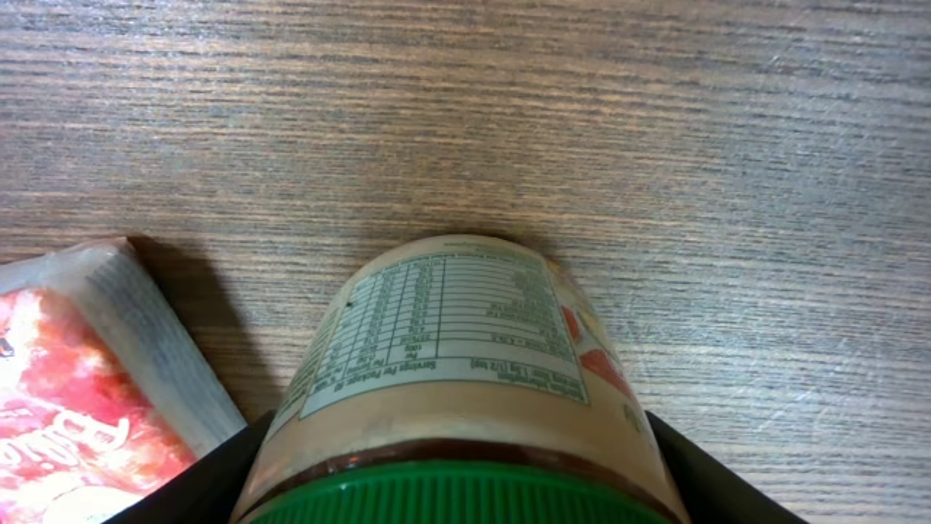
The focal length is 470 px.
- the green-lidded jar at <460, 419> fingertip range: 41 millimeters
